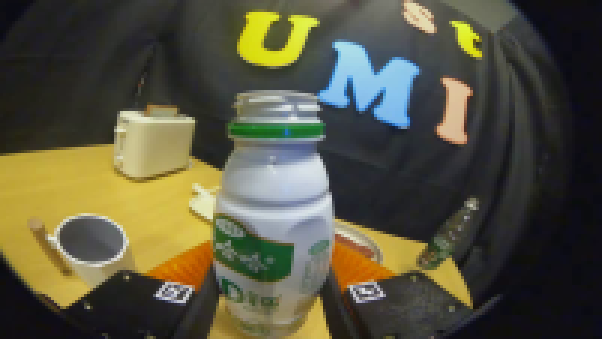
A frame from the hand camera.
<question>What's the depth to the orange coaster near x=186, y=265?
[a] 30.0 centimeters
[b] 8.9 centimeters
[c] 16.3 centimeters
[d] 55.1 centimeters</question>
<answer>b</answer>
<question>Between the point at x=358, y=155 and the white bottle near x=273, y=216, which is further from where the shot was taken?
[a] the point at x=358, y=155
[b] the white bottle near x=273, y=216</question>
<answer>a</answer>
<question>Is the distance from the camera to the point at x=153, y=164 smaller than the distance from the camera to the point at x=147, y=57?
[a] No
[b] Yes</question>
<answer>b</answer>
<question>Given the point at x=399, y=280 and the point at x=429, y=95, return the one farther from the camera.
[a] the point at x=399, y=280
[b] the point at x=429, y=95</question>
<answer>b</answer>
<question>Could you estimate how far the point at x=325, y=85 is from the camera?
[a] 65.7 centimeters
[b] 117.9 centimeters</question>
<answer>a</answer>
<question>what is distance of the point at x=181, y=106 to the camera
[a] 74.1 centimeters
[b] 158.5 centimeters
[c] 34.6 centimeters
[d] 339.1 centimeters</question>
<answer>a</answer>
